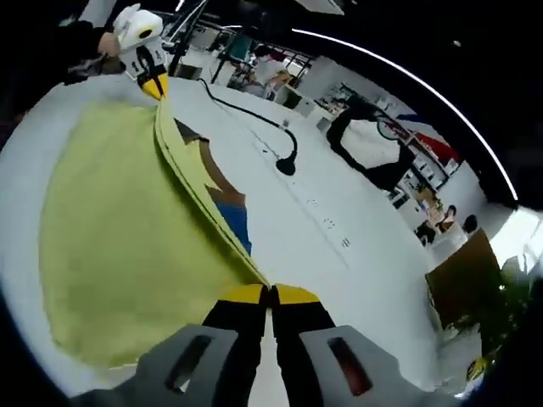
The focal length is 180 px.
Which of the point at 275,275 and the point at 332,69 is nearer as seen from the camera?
the point at 275,275

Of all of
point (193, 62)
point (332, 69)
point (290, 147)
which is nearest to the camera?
point (290, 147)

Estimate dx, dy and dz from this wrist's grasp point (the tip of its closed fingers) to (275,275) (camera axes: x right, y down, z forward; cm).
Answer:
(-0.6, 1.6, 3.8)

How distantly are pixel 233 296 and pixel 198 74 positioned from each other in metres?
2.303

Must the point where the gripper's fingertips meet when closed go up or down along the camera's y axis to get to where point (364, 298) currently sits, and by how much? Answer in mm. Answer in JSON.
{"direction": "down", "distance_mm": 76}

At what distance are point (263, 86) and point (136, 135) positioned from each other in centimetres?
226.0

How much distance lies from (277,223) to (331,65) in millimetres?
6600

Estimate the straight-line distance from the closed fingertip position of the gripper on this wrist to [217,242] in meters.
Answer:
0.062

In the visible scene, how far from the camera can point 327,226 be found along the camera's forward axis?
0.271 metres

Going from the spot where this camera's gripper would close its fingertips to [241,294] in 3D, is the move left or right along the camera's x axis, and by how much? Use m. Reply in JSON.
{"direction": "left", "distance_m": 0.027}

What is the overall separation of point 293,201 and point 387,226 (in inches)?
13.66

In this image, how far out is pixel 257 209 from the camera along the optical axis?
0.220 m

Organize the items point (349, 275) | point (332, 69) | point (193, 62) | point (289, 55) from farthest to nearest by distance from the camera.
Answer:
point (289, 55)
point (332, 69)
point (193, 62)
point (349, 275)

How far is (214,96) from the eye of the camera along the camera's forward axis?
1.504 feet

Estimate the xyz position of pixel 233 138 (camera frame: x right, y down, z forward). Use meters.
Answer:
(-0.067, -0.121, 0.319)

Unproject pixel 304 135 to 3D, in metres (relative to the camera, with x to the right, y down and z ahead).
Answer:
(0.125, -0.244, 0.605)

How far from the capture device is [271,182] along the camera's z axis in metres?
0.278

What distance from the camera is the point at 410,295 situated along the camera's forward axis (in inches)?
10.02

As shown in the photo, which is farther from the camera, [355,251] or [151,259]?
[355,251]

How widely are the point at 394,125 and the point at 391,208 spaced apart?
4699mm

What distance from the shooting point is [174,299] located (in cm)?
10.2

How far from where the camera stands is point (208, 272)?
0.416 feet

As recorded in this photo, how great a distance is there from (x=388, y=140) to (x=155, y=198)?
0.967m

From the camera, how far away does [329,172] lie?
1.491ft

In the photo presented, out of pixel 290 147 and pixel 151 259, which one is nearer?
pixel 151 259

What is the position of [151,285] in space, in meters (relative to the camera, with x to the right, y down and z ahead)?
(-0.084, 0.059, 0.098)

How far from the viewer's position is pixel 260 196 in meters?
0.240
